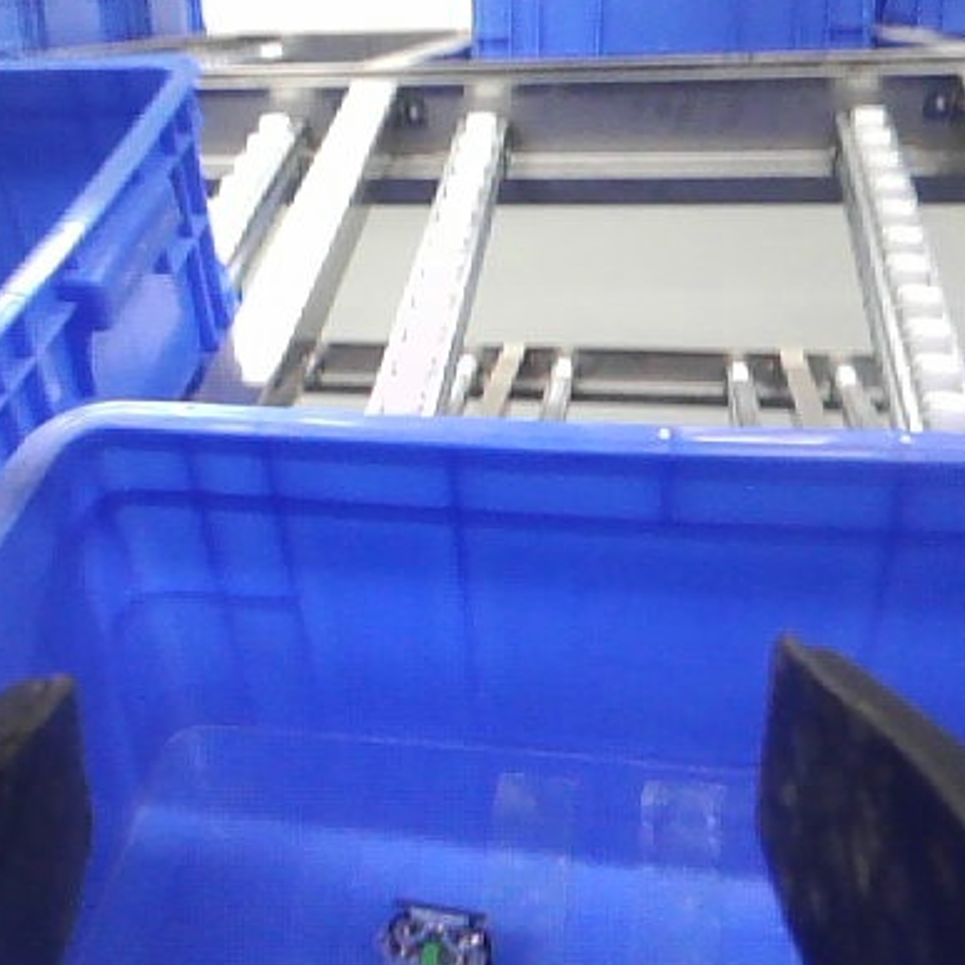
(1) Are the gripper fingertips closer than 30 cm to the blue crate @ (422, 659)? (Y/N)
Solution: N
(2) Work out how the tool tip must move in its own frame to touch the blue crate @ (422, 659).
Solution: right 0.5 cm, down 17.8 cm, forward 30.6 cm
